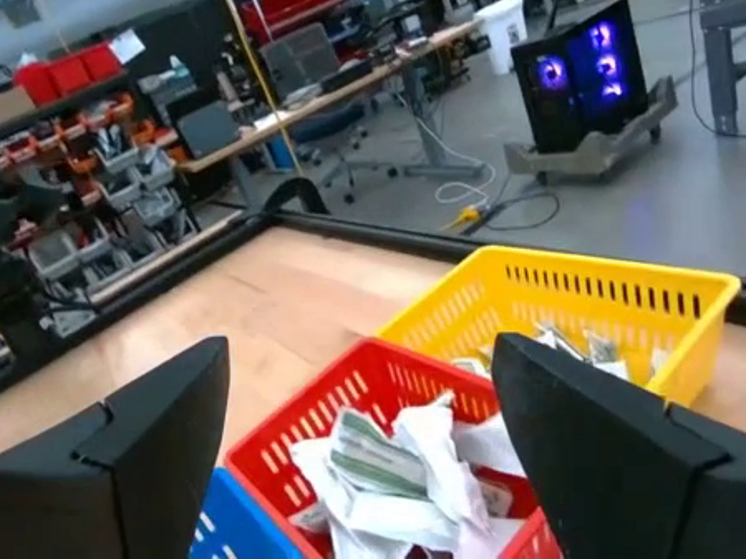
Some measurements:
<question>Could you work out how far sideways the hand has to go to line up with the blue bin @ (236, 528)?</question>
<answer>Left 0.046 m.</answer>
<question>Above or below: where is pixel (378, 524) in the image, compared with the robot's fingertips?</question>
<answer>Below.</answer>
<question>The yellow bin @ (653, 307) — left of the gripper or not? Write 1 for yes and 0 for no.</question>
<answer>0</answer>
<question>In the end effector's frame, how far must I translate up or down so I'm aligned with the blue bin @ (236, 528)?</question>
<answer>Down 0.161 m.</answer>
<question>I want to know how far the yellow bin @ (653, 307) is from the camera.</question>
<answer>0.281 m.</answer>
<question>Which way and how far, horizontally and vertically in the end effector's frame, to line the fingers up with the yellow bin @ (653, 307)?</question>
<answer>Right 0.173 m, then down 0.064 m.</answer>
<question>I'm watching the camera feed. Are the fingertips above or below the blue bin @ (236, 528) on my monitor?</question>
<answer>Above.</answer>
